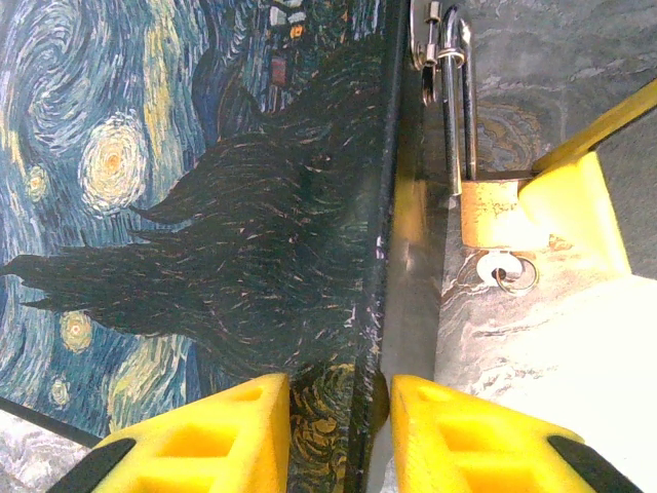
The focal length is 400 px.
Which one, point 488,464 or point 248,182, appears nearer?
point 488,464

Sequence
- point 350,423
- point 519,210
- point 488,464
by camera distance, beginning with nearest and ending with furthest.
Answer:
point 488,464 < point 350,423 < point 519,210

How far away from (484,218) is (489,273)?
0.087 ft

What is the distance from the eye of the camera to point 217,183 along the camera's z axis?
107 millimetres

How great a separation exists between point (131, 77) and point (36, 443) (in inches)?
10.70

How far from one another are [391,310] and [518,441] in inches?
1.36

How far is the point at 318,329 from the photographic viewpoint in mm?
92

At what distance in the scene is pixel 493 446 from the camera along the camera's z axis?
70 millimetres

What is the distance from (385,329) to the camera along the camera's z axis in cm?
8.4

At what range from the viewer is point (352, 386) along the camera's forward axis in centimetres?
8.4

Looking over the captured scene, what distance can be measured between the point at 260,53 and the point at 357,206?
4.9cm

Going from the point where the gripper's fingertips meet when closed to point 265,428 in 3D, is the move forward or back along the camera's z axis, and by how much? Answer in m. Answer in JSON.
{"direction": "back", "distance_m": 0.025}

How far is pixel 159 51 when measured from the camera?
11.6cm

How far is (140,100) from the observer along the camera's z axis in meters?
0.120

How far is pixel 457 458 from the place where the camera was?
58mm

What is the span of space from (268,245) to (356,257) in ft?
0.079

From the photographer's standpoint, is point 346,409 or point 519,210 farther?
point 519,210

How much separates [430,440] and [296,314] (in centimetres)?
4.3

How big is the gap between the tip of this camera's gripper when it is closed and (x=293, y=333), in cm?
1.8

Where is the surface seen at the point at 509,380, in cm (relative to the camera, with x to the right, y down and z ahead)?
(6.6, 5.0, 15.1)

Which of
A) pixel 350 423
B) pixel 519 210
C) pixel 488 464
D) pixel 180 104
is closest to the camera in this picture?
pixel 488 464

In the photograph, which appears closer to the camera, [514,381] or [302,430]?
[302,430]

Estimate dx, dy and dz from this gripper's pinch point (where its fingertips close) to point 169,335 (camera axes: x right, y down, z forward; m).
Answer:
(-0.046, -0.011, 0.017)

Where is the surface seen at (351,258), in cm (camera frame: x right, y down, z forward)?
(0.4, 0.2, 8.9)

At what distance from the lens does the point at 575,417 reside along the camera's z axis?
142 millimetres

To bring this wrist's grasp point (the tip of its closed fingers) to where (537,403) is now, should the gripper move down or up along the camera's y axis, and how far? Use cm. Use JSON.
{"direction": "down", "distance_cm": 2.2}

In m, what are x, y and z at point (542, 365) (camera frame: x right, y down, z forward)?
(0.077, 0.043, 0.147)
